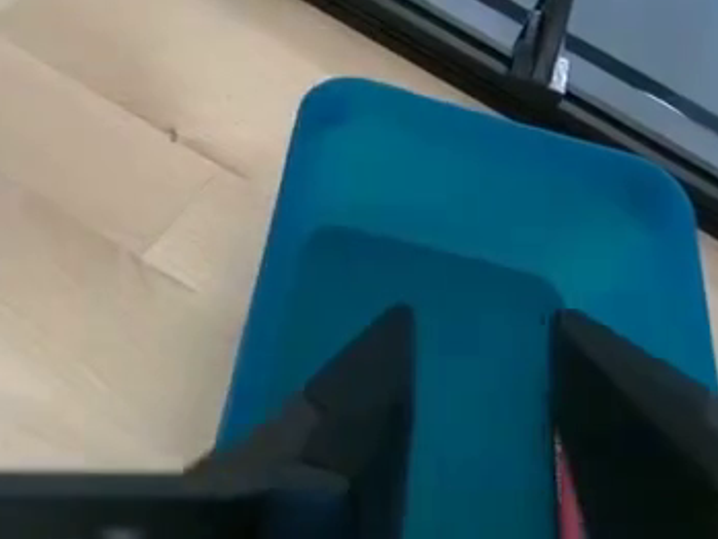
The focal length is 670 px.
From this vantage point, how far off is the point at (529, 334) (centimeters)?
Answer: Approximately 24.0 cm.
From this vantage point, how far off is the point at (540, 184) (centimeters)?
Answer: The depth is 22.3 cm.
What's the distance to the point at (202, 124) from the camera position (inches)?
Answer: About 10.1 in from the camera.
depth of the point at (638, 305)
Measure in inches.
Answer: The point at (638, 305) sits about 8.4 in away.
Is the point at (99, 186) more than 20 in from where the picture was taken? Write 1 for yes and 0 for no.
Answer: 0
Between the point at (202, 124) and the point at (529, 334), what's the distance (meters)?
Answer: Estimated: 0.145 m.
